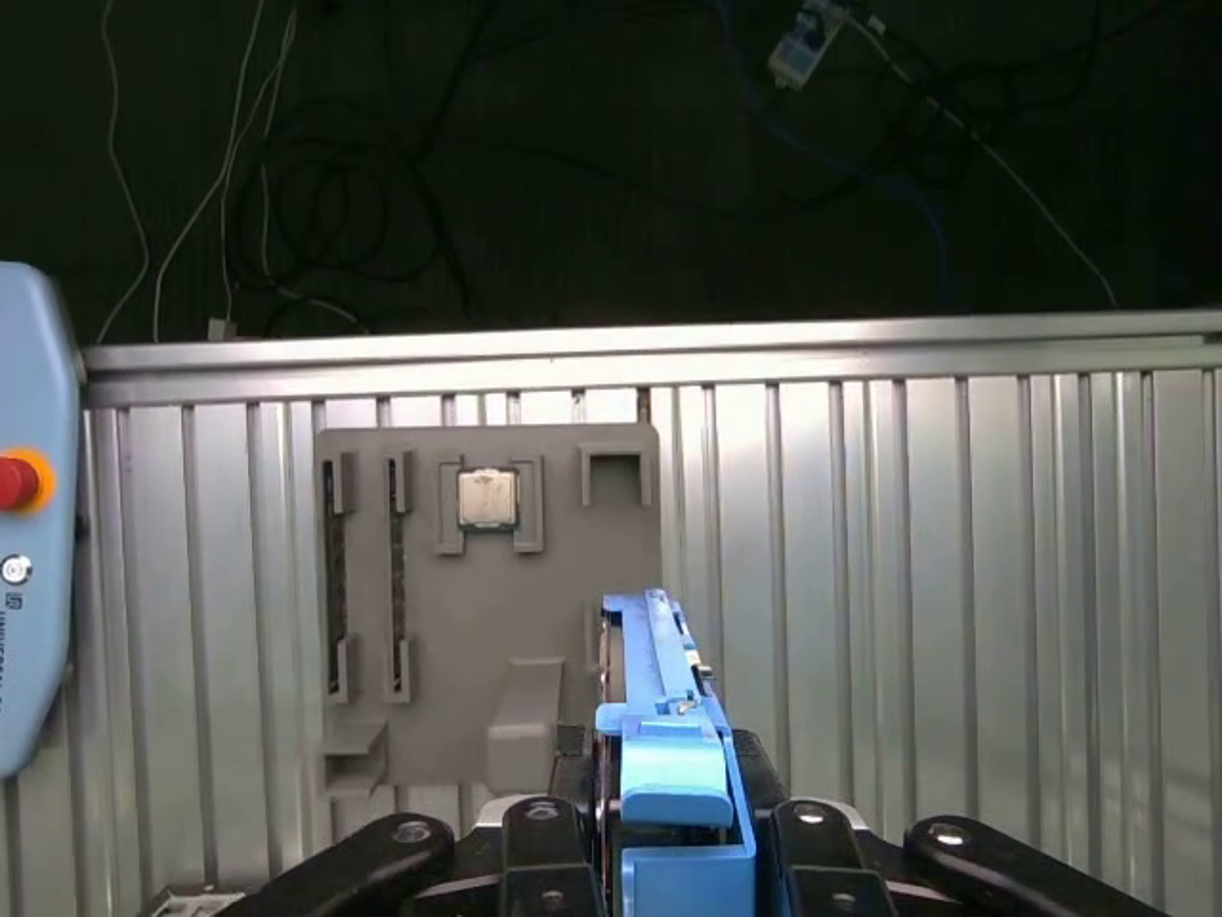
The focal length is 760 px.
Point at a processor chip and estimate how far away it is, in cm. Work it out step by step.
Pixel: (487, 499)
Opposite edges: (487, 469), (487, 530)
Size in the image = 530 - 469 = 61 px
Physical size ≈ 3.6 cm
Distance = focal length * physical size / size in the image = 760 * 3.6 / 61 = 44.9 cm
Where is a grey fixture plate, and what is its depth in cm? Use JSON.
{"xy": [487, 631], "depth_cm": 45.5}
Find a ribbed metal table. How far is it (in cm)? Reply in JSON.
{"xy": [955, 574], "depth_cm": 47.0}
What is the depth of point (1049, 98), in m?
1.303
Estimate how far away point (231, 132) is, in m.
1.273
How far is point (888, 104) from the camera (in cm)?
129.4
